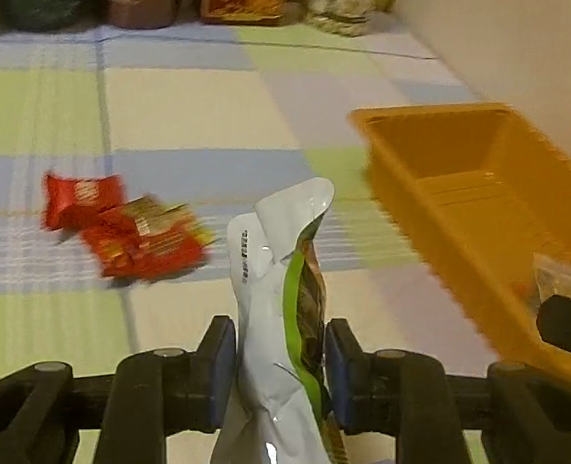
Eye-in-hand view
Looking at this photo, what's the depth of the upright white-and-green foil snack pouch at (278,290) in millimetres? Format: JSON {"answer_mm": 149}
Compute the depth of the point at (392,46) in camera coordinates. Use millimetres. Format: JSON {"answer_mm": 721}
From where the camera stands, is the pastel checked tablecloth at (5,115) or the point at (415,378) closer? Format: JSON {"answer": "point at (415,378)"}
How far away does the point at (465,194) sit from the point where this was shot in millimetres? Format: JSON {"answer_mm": 497}
Camera-to-point at (14,46) range in millimetres? Format: JSON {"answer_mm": 530}
Which is the more faraway one, the point at (560,110) or the point at (220,149)? Format: JSON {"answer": "point at (560,110)"}
